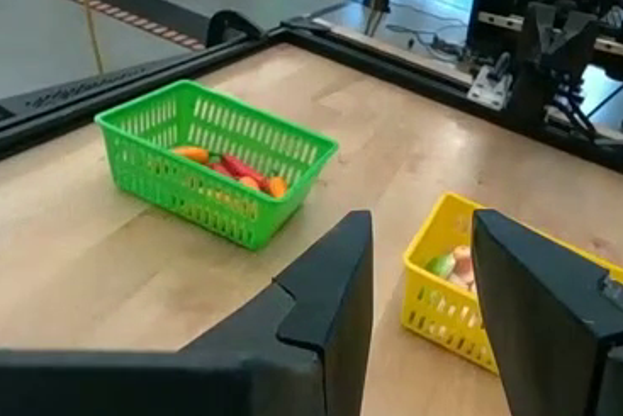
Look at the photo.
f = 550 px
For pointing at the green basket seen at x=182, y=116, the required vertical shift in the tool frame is down.
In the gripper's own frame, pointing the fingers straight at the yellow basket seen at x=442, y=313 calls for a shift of 35 millimeters right and 159 millimeters down.
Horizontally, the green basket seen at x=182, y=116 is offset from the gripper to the left.
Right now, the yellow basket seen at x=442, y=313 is 251 millimeters from the gripper tips.
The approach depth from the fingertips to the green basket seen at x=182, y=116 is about 359 millimeters.
